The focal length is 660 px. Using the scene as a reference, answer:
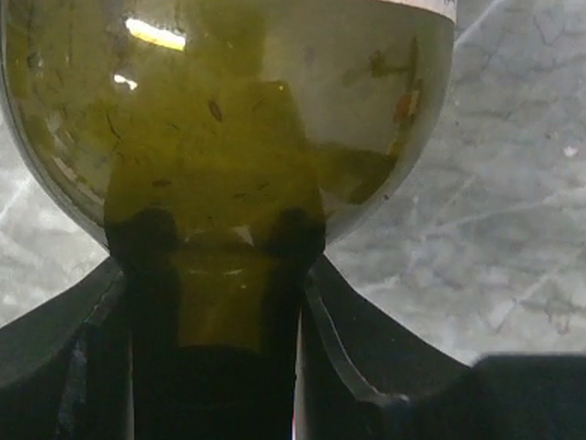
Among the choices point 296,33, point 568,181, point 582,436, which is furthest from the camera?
point 568,181

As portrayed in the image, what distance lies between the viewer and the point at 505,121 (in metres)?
0.201

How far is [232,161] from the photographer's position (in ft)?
0.290

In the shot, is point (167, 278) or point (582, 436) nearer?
point (582, 436)

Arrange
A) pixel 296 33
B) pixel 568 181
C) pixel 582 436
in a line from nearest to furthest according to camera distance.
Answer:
pixel 582 436 → pixel 296 33 → pixel 568 181

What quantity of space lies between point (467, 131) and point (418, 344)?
127 mm

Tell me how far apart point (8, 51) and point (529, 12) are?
15.3 centimetres

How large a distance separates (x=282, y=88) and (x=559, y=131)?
0.145 m

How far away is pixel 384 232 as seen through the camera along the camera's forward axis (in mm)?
216

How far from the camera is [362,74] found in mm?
86

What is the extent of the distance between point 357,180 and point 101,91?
39 millimetres

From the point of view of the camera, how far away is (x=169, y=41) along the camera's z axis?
7.8 cm

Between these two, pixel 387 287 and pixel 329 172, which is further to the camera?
pixel 387 287

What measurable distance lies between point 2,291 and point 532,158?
0.184 meters

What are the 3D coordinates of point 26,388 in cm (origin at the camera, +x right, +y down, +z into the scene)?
(-2.7, 1.7, 6.6)

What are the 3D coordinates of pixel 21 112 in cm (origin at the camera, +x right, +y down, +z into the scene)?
(-4.0, -1.6, 9.2)

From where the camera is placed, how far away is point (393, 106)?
92 mm

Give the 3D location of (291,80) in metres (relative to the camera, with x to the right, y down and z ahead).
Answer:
(0.000, -0.018, 0.082)

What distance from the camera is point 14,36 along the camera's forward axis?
8.6cm

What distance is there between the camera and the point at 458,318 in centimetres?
22.6

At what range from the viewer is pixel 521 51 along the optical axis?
19.4 cm

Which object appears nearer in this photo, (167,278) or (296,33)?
(296,33)
